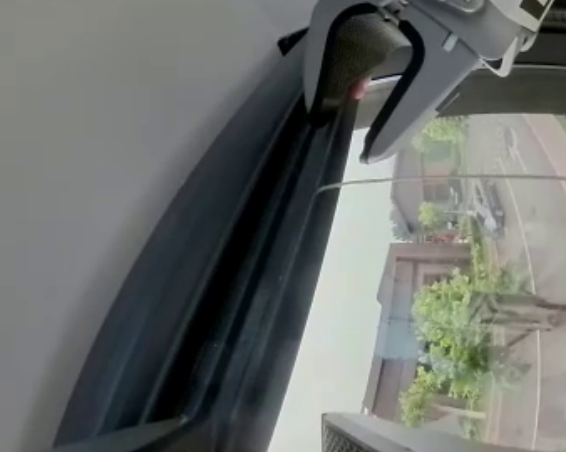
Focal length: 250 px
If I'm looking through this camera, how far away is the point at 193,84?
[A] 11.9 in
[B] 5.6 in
[A]
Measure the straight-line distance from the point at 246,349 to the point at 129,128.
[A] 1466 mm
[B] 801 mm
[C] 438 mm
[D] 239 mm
[D]
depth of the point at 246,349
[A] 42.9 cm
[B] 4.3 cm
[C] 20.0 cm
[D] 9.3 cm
[D]
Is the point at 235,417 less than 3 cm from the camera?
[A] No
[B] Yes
[A]
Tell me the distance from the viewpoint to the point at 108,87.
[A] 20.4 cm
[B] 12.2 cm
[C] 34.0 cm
[A]
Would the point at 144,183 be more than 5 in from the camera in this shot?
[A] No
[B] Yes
[B]
